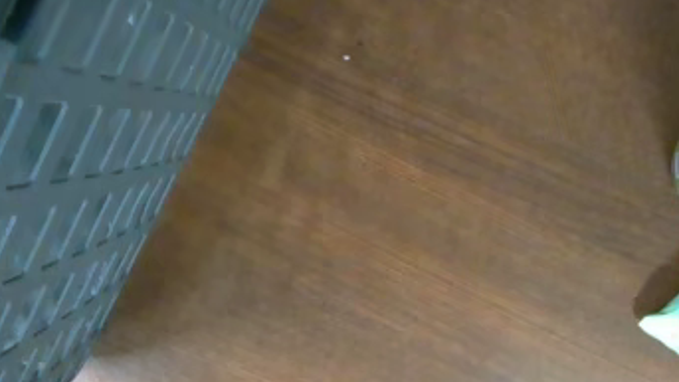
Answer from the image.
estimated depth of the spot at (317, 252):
40 centimeters.
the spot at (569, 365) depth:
38 centimeters.
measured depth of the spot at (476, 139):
38 centimeters.
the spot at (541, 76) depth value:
38 centimeters.
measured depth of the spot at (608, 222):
37 centimeters.
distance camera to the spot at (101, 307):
38 centimeters.
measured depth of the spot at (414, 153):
39 centimeters.
